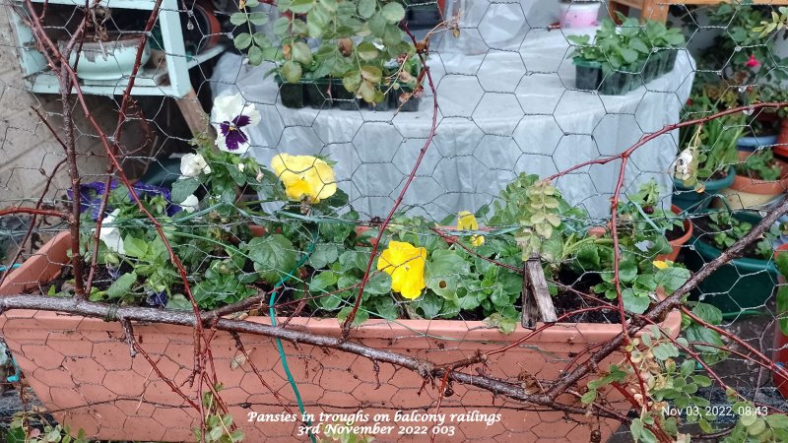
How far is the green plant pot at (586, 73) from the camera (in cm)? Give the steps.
Endpoints: (588, 61), (588, 91)
Physical size ≈ 7.6 cm
Apparent size = 91 − 61 = 30 px
Focal length ≈ 620 px
Distance = focal length × physical size / apparent size = 620 × 7.6 / 30 = 157.1 cm
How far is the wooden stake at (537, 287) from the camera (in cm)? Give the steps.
Endpoints: (529, 257), (549, 323)
Physical size ≈ 8.6 cm
Apparent size = √((549 − 529)² + (323 − 257)²) = 69 px
Distance = focal length × physical size / apparent size = 620 × 8.6 / 69 = 77.3 cm
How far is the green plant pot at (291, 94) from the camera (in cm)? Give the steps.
Endpoints: (275, 77), (303, 107)
Physical size ≈ 10.2 cm
Apparent size = √((303 − 275)² + (107 − 77)²) = 41 px
Distance = focal length × physical size / apparent size = 620 × 10.2 / 41 = 154.2 cm
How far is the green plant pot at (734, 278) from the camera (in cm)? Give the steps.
Endpoints: (734, 213), (734, 317)
Physical size ≈ 28.8 cm
Apparent size = 317 − 213 = 104 px
Distance = focal length × physical size / apparent size = 620 × 28.8 / 104 = 171.7 cm
